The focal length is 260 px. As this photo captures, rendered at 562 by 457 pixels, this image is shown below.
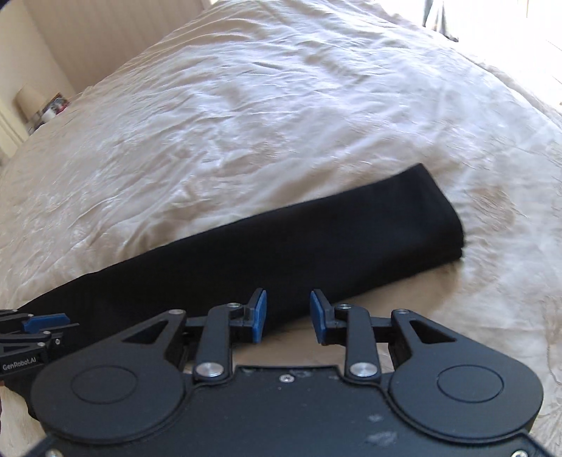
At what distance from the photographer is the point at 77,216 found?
35.4 centimetres

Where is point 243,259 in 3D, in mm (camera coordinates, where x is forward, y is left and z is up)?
(239, 42, -25)

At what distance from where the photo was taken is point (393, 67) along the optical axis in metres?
0.367

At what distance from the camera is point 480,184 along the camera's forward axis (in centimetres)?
21.7

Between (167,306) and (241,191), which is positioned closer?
(167,306)

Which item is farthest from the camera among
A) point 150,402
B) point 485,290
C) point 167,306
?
point 167,306

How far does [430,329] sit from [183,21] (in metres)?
2.122

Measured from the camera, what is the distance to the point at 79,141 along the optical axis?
0.572 meters

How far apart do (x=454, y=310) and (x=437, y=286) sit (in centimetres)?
2.5

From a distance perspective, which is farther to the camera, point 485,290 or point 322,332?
point 485,290

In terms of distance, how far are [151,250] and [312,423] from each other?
27.9 cm

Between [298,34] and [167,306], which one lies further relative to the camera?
[298,34]

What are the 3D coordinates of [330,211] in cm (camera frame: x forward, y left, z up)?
(23.8, -3.8, 1.9)

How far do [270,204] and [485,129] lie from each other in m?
0.298

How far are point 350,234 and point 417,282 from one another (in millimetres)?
71

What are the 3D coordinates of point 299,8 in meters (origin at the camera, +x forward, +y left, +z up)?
(0.611, -0.036, 0.718)

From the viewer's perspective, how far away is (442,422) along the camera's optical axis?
1.36 inches

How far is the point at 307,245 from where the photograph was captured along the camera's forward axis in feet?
0.741

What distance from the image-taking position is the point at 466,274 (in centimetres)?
18.1

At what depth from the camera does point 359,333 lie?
7.5cm

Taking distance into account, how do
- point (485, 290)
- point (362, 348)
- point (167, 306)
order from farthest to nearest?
point (167, 306)
point (485, 290)
point (362, 348)

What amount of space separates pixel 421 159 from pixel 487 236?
10.8 cm

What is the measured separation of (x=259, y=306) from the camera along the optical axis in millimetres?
108
